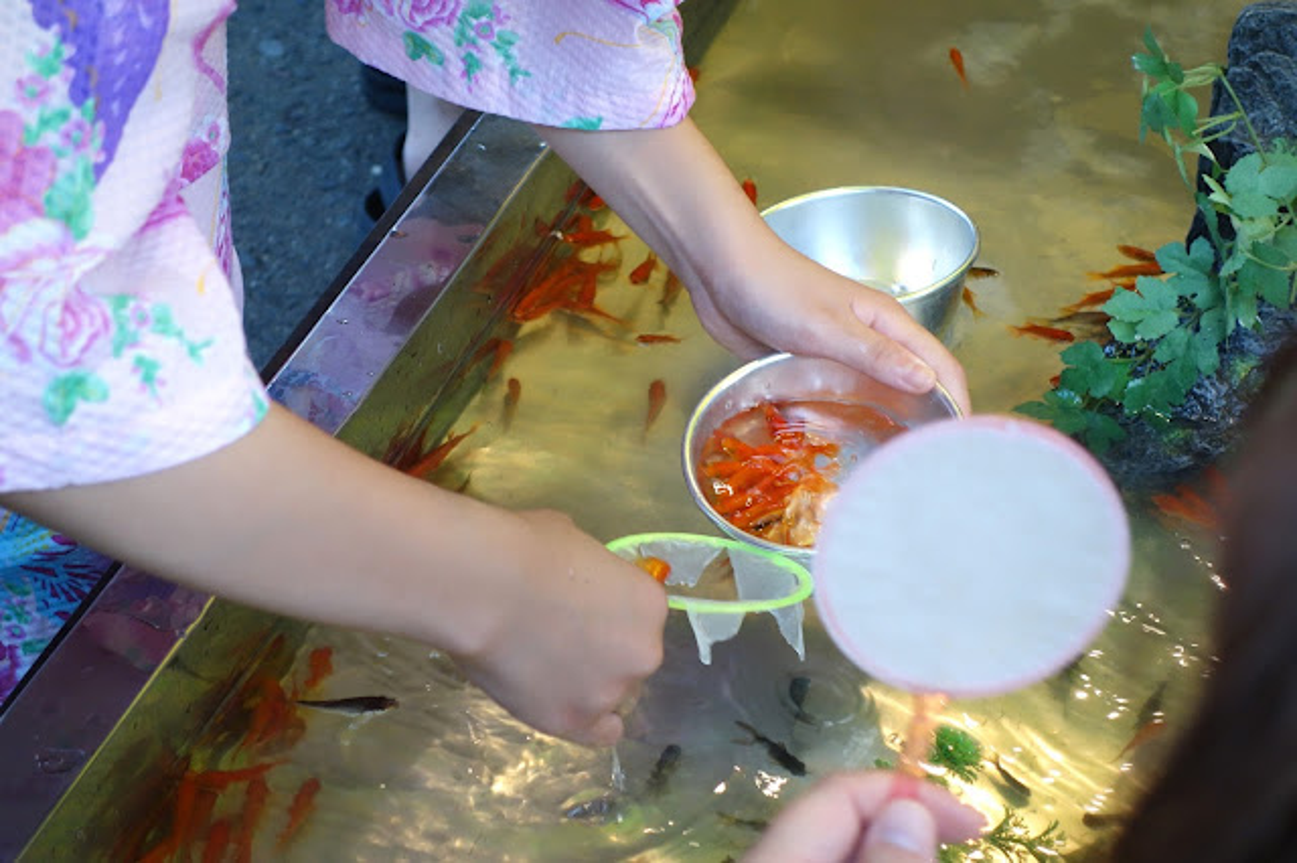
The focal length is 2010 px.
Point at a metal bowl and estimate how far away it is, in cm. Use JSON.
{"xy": [801, 389], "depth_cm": 104.3}
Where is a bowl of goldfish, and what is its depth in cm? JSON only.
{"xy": [791, 444], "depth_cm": 103.6}
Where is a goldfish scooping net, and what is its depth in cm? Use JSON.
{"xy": [722, 584], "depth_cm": 102.9}
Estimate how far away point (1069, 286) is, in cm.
116.5
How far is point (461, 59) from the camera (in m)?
0.973
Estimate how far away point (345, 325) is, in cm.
105.3
